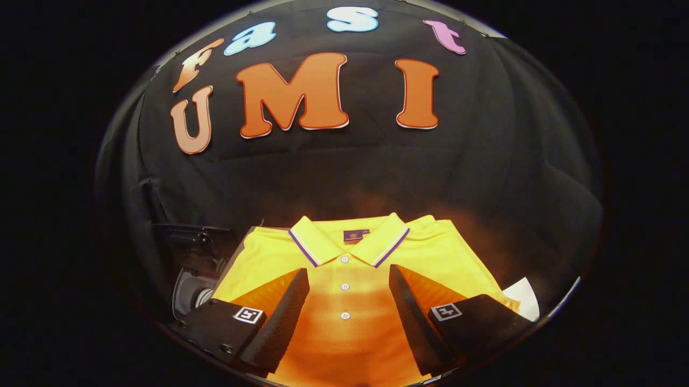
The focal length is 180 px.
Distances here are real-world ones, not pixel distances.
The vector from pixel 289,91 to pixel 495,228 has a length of 127.4 cm.
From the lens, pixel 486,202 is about 70.2 cm away.
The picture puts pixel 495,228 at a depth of 78.7 cm.
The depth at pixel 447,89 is 44.5 cm.
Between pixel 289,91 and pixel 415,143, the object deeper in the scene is pixel 415,143.
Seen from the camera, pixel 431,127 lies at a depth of 52.1 cm.
